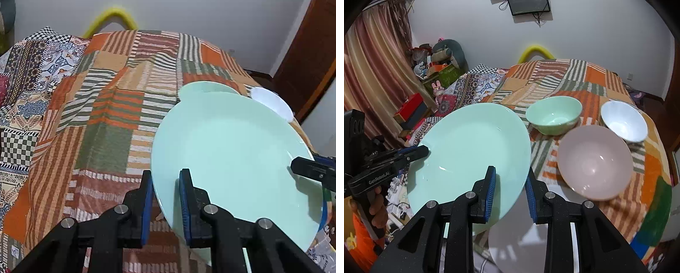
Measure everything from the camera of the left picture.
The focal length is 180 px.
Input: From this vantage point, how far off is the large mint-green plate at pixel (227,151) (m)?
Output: Depth: 0.146 m.
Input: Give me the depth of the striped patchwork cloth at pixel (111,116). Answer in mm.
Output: Looks like 350 mm.
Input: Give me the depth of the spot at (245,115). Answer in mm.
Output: About 166 mm.
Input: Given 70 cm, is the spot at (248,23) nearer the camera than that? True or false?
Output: False
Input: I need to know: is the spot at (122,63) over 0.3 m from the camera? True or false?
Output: True
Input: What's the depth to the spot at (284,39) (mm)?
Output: About 1709 mm from the camera.
